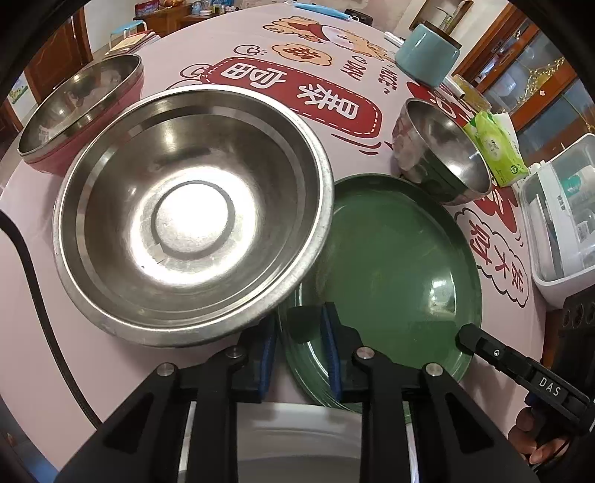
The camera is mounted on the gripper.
### Could you estimate how far the spot at (281, 417) is from the camera, in m?
Roughly 0.093 m

### Roughly how much farther back than the spot at (203, 250) is the spot at (311, 58), in m?
Roughly 0.110 m

### Which is farther from the spot the photo was taken from, the spot at (182, 245) or the spot at (187, 304)?
The spot at (182, 245)

### How much distance lies between the spot at (148, 210) and the spot at (203, 250), point to point, in m?
Roughly 0.052 m

### Can you tell how far the spot at (217, 197) is from the camera, in m?
Roughly 0.146 m

### The spot at (148, 210) is how far from the camera, in m?
Roughly 0.131 m

### Estimate how far the spot at (182, 245) lies from the spot at (187, 304) in the physical scene. [m]
Roughly 0.046 m

### What distance is there between the spot at (311, 58) and the spot at (281, 417), in m?
Roughly 0.397 m

